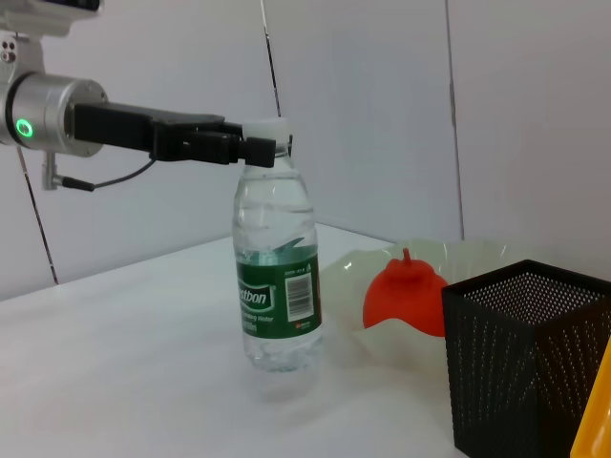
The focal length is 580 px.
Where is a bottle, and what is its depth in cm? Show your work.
Position in the image: (274, 231)
Endpoints: (265, 120), (285, 373)
Size in pixels = √((285 − 265)² + (373 − 120)²) = 254 px
Physical size ≈ 19.4 cm
Distance from the camera = focal length × physical size ÷ size in pixels = 580 × 19.4 ÷ 254 = 44.3 cm
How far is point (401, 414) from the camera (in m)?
0.420
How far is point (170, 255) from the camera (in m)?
0.914
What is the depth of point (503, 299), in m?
0.369
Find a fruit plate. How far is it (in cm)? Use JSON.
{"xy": [393, 343], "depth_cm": 45.4}
